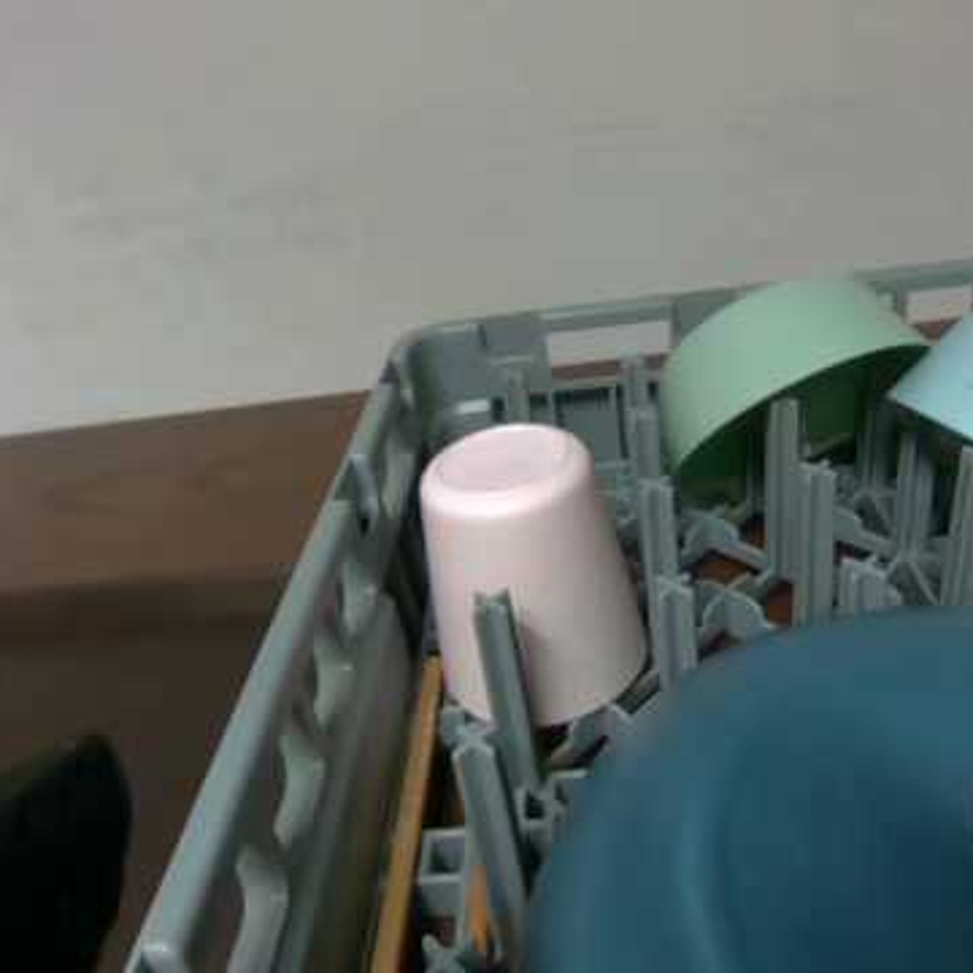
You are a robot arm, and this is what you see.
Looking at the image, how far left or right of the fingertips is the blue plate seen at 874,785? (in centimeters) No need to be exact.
right 6
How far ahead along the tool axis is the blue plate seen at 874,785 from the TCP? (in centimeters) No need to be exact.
6
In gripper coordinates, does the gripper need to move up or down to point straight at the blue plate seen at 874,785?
down
